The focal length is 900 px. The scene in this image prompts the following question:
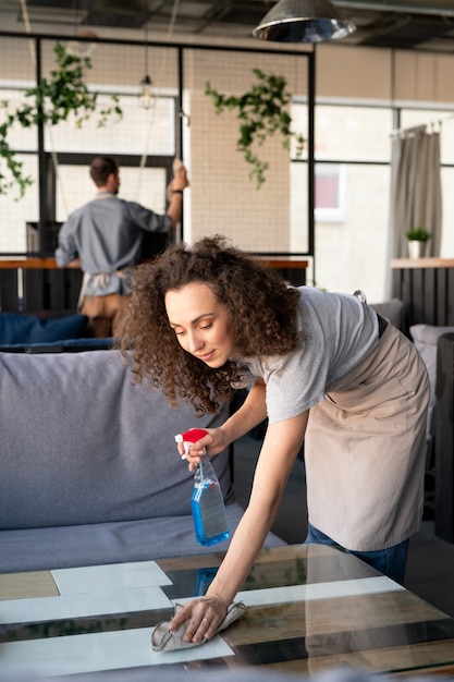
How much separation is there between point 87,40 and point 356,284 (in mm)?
7711

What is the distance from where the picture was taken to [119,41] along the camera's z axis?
5977mm

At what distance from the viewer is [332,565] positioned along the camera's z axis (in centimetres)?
193

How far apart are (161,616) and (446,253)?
35.2ft

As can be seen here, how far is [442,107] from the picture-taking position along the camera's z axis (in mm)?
11320

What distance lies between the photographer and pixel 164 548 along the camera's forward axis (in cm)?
243

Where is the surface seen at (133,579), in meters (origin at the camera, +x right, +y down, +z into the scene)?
(-0.20, 0.50, 1.87)

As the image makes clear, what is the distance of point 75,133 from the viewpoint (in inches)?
376

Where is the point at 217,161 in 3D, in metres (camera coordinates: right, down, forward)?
(-0.10, -1.92, 9.59)

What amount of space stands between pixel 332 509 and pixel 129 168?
5.58 m

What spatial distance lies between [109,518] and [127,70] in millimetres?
8008

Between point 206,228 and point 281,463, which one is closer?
point 281,463

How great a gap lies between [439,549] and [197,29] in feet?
26.0

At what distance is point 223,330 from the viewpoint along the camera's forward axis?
165 centimetres

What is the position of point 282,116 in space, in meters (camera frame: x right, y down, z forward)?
(0.41, -1.65, 6.59)

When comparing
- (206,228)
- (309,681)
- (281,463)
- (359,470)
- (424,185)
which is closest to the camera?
(309,681)

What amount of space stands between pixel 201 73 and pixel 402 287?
439cm

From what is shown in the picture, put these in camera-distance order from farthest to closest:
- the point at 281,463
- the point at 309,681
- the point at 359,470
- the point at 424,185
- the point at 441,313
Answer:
1. the point at 424,185
2. the point at 441,313
3. the point at 359,470
4. the point at 281,463
5. the point at 309,681

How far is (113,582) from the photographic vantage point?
185 centimetres

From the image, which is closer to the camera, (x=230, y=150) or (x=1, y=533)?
(x=1, y=533)

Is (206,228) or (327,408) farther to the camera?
(206,228)

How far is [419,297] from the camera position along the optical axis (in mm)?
6629

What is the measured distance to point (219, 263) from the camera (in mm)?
1704
